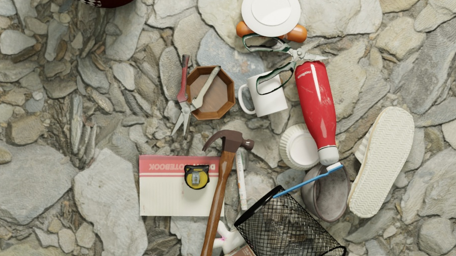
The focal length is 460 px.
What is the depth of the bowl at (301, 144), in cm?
109.4
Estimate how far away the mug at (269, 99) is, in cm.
107.9
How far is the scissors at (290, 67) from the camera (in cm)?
102.3
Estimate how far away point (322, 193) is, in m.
1.055
